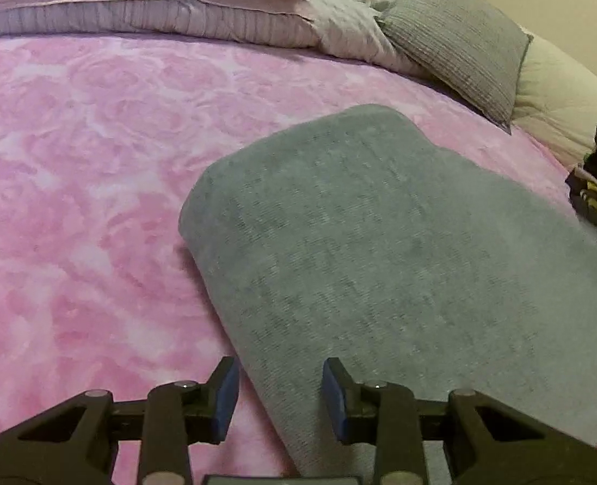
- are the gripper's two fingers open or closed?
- open, with a gap between
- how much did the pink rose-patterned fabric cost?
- i can't tell what it cost from the photo.
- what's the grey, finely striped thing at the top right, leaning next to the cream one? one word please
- pillow
- Could you estimate how far pixel (443, 48) is from the camera?
- 85.2 centimeters
- Which is the more faraway one, the grey cushion at (453, 42) or pixel (196, 154)?
- The grey cushion at (453, 42)
- From the camera's viewpoint, is pixel (264, 84) closer in than the pink rose-patterned bedspread at (23, 205)?
- Nope
- Depth of pixel (28, 344) from the viewer?
- 17.2 centimeters
